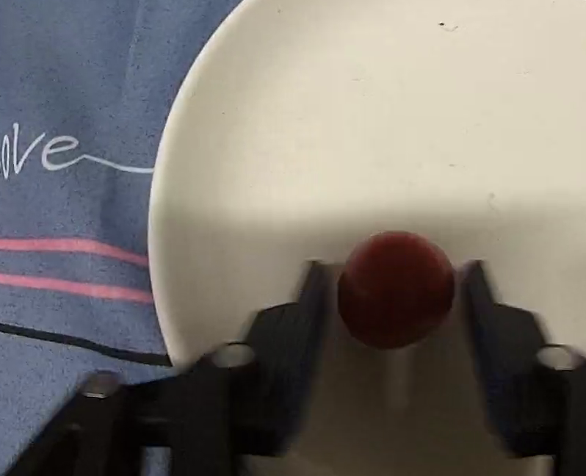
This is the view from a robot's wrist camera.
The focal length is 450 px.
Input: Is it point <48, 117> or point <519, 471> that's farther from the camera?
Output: point <48, 117>
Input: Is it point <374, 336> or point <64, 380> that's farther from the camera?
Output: point <64, 380>
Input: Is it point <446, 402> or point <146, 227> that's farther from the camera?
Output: point <146, 227>
